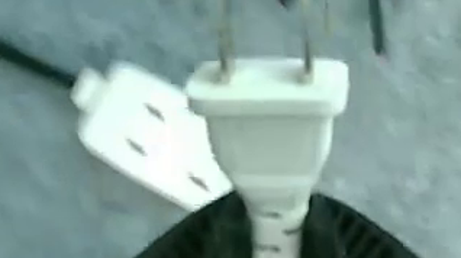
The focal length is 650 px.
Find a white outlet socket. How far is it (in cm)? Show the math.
Location: (142, 132)
Edge pixels: (127, 177), (179, 88)
Size in pixels = √((179 − 127)² + (177 − 88)²) = 103 px
True size ≈ 3.2 cm
Distance = focal length × true size ÷ size in pixels = 650 × 3.2 ÷ 103 = 20.2 cm
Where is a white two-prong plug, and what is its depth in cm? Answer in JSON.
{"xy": [267, 118], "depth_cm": 10.9}
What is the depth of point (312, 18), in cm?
22.5
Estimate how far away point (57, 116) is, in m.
0.217
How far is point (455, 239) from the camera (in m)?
0.233
